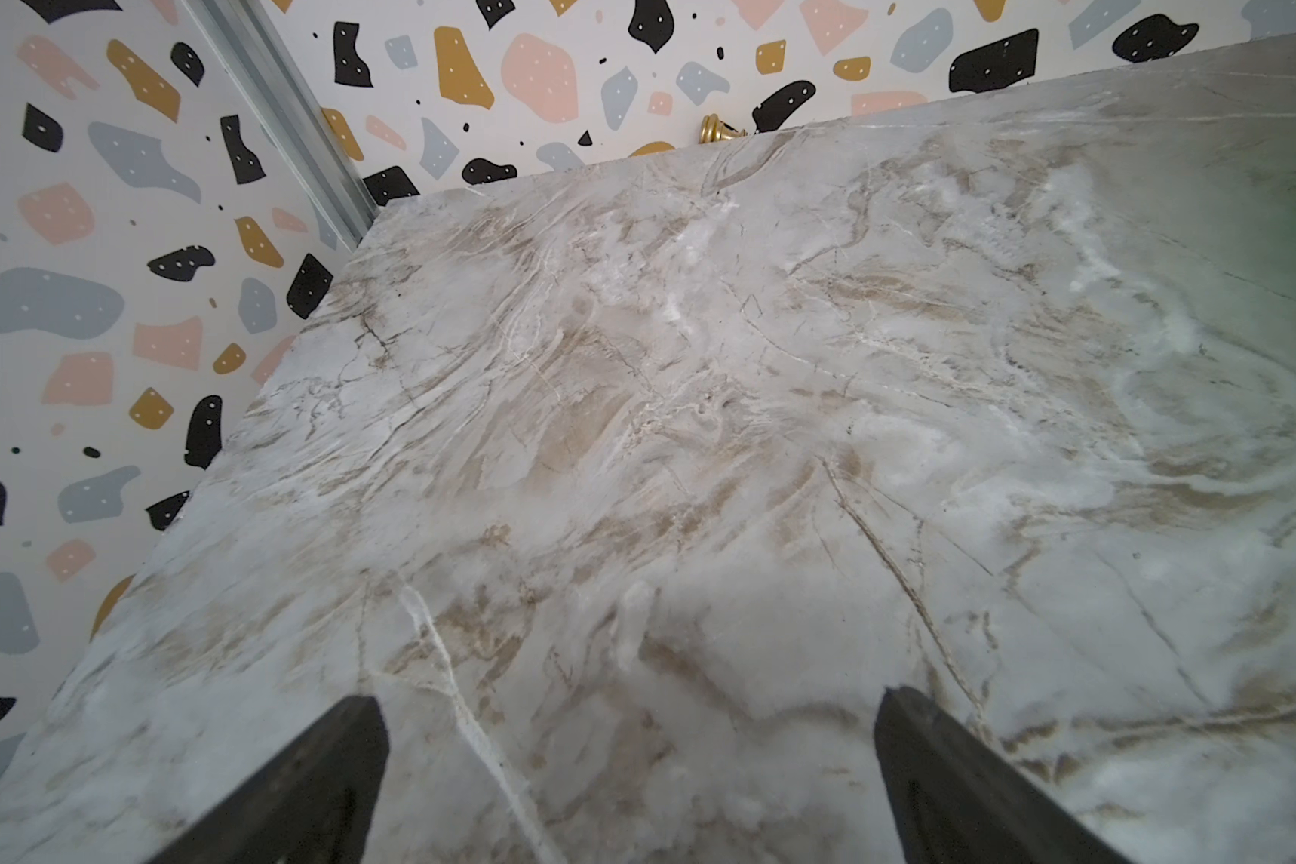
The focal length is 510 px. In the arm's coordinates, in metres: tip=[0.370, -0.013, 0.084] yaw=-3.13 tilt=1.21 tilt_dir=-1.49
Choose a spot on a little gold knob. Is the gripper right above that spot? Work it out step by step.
Little gold knob: at (717, 129)
Where the gripper would land: (677, 782)
Gap right in the image ≈ 0.057 m
Gap up in the image ≈ 0.403 m
Image right, in the arm's axes = (cos(yaw), sin(yaw)) = (cos(-3.13), sin(-3.13)) = (-1.000, -0.012)
Image up, in the arm's axes = (-sin(yaw), cos(yaw)) = (0.012, -1.000)
Move = gap right * image right + gap up * image up = 0.057 * (-1.000, -0.012) + 0.403 * (0.012, -1.000) = (-0.052, -0.404) m
Target = tip + move = (0.370, -0.013) + (-0.052, -0.404) = (0.318, -0.417) m
Distance to move = sqrt((-0.052)^2 + (-0.404)^2) = 0.407 m
Lined up (within 0.02 m)? 0.407 >= 0.02, so no
